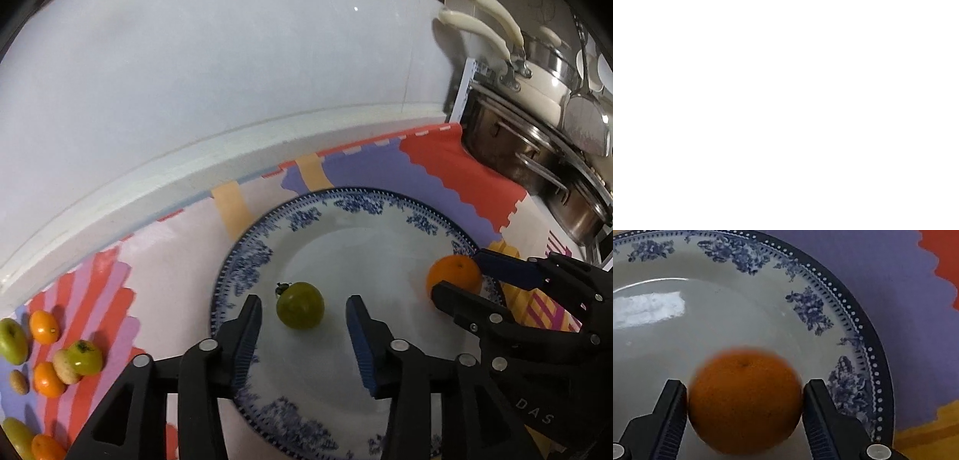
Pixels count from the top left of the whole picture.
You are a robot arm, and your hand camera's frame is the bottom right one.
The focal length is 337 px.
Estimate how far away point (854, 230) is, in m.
0.22
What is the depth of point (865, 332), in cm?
14.9
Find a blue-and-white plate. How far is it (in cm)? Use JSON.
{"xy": [685, 272], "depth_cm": 19.1}
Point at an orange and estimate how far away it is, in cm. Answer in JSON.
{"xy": [745, 402], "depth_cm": 9.8}
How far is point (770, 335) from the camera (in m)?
0.16
